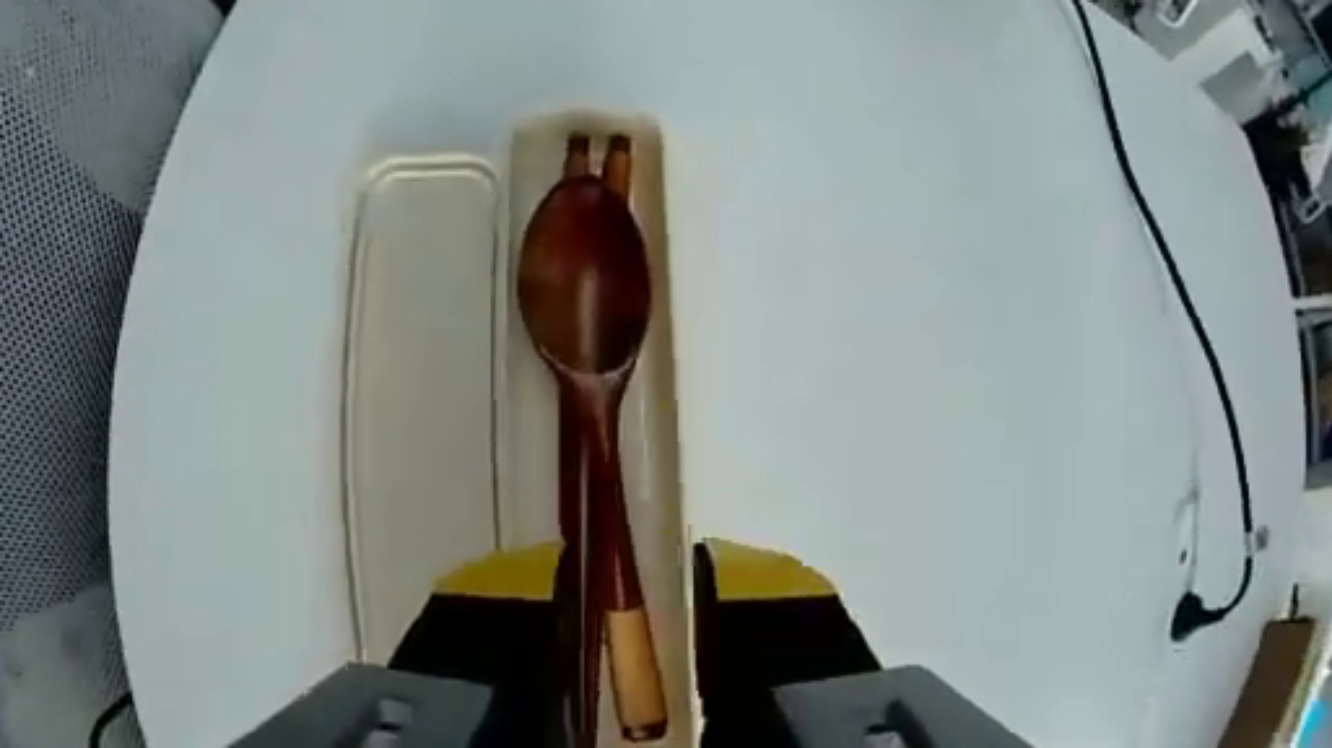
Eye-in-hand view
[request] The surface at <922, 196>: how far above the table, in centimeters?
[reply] It's 0cm up.
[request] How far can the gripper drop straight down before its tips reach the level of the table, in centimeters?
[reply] I'd estimate 4cm.
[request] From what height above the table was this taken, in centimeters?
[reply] The camera is at 18cm.
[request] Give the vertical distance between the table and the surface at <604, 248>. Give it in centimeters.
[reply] It's 3cm up.
